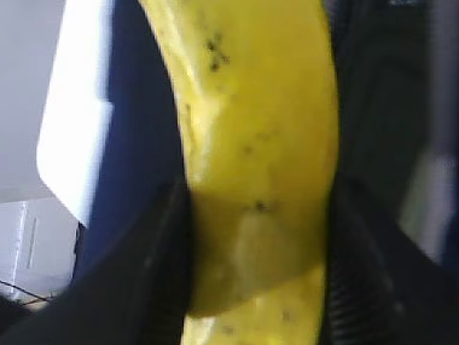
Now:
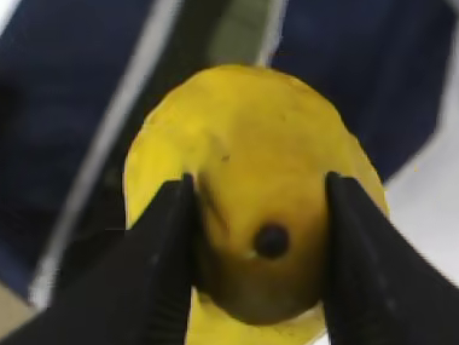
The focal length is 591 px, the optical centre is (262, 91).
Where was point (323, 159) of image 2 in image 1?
moved
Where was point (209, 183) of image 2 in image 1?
moved
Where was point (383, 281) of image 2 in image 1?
on the gripper
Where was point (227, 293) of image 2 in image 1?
moved
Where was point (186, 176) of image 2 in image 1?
moved
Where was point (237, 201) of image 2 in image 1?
moved
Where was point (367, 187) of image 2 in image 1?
moved
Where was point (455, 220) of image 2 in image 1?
out of view
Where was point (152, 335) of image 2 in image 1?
on the gripper
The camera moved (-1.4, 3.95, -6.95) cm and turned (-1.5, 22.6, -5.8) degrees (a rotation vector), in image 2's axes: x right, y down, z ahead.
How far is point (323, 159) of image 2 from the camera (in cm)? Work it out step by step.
Same point in image 1: it moved, so can't triangulate
Depth ≈ 11.6 cm
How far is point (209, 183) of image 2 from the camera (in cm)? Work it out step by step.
Same point in image 1: it moved, so can't triangulate
Depth ≈ 10.8 cm
